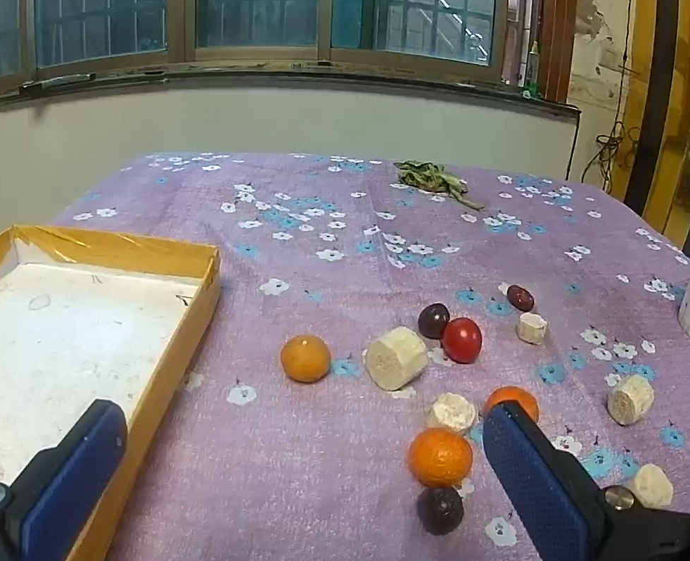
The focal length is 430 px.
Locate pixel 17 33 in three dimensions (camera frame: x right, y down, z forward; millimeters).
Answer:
(-1288, -1007, 1147)

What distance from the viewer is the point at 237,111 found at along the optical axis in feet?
4.102

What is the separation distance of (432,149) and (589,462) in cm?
126.3

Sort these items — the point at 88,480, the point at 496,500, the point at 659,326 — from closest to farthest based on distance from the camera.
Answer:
the point at 88,480 < the point at 496,500 < the point at 659,326

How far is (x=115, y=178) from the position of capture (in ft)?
1.921

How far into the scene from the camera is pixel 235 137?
1290mm

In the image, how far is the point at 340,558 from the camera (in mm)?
176

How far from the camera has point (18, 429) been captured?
0.652ft

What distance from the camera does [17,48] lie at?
46.07 inches

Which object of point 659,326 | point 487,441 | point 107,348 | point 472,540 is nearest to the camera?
point 487,441

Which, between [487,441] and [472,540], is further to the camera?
[472,540]

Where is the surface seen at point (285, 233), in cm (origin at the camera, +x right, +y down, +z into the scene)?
(-6.5, -5.2, 46.8)

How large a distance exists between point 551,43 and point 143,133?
1407mm

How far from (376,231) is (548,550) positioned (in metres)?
0.427

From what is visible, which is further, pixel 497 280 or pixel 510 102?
pixel 510 102

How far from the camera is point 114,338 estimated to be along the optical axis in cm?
28.8

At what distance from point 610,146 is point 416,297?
1451 mm

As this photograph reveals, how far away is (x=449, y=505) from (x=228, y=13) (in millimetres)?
1530

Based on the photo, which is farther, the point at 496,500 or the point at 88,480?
the point at 496,500

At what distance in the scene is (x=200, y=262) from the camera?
13.76 inches

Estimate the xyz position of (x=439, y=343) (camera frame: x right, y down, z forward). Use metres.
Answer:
(0.073, 0.048, 0.325)

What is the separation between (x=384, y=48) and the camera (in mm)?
1335

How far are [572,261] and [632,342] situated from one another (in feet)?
0.500
